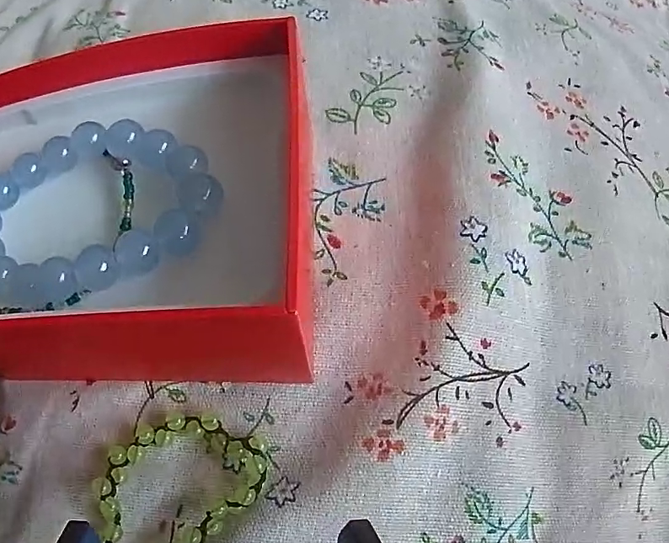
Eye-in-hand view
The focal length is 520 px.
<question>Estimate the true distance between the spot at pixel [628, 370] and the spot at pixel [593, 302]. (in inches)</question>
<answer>Around 1.0 inches</answer>
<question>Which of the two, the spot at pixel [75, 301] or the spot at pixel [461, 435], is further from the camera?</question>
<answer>The spot at pixel [461, 435]</answer>
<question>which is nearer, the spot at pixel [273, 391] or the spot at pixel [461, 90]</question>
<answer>The spot at pixel [273, 391]</answer>
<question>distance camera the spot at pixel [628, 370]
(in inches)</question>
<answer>Around 6.2 inches</answer>
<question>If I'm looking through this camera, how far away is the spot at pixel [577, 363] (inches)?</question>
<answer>Around 6.3 inches</answer>
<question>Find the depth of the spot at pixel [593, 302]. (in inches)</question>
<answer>Around 6.6 inches</answer>
